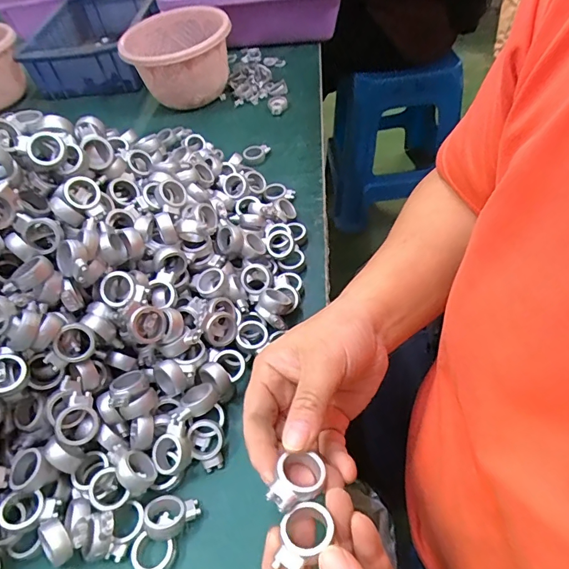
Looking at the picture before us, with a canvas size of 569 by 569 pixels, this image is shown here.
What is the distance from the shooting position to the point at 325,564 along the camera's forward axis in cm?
18.9

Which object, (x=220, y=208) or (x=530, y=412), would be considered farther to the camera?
(x=220, y=208)

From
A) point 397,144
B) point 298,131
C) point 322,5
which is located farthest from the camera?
point 397,144

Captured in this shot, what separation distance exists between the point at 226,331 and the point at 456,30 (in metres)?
0.963

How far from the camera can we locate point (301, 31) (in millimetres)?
618

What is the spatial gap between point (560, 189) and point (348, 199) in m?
1.006

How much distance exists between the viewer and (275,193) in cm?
46.6

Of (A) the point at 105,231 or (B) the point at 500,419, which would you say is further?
(A) the point at 105,231

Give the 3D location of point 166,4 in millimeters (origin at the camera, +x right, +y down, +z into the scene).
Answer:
(-151, -359, 558)

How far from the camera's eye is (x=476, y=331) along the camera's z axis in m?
0.238

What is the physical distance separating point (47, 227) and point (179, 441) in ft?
0.601

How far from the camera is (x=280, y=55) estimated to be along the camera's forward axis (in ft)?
2.011

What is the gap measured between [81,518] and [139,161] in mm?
303

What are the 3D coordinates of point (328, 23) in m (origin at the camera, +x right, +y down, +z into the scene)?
(0.062, -0.368, 0.611)

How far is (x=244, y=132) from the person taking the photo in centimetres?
53.5

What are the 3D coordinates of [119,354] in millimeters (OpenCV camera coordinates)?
(-123, 52, 319)

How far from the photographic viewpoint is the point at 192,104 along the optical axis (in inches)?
22.46

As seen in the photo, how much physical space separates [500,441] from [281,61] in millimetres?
571

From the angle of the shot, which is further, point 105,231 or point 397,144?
point 397,144

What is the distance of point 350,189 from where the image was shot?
1.154m

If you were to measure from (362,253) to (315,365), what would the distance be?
108.8cm

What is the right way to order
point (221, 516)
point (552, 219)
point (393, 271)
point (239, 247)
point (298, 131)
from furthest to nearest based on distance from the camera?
point (298, 131) → point (239, 247) → point (393, 271) → point (221, 516) → point (552, 219)

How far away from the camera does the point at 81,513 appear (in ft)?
0.880
